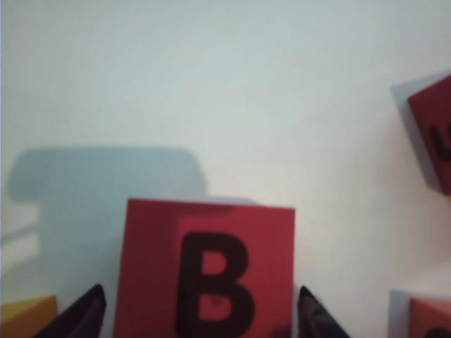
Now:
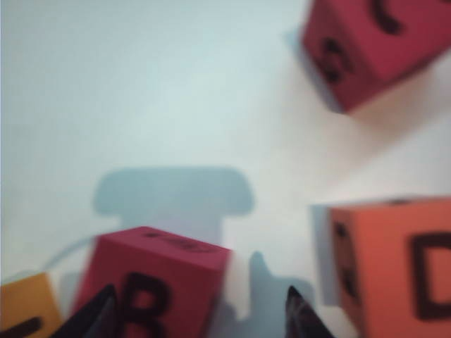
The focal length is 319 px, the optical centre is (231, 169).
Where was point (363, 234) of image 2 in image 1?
out of view
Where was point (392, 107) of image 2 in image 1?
out of view
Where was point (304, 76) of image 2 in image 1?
[406, 140]
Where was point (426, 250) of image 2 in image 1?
out of view
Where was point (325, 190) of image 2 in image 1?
[406, 276]
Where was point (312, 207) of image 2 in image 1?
[391, 293]
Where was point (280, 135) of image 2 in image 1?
[369, 200]
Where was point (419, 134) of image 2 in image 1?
out of view
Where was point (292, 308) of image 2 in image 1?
on the gripper
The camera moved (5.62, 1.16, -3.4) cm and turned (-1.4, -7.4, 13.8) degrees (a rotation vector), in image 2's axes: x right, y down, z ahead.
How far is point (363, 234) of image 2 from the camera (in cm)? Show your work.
Same point in image 1: out of view, so can't triangulate
Depth by eye ≈ 11.5 cm
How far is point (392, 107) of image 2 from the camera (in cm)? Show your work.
Same point in image 1: out of view, so can't triangulate
Depth by eye ≈ 16.7 cm
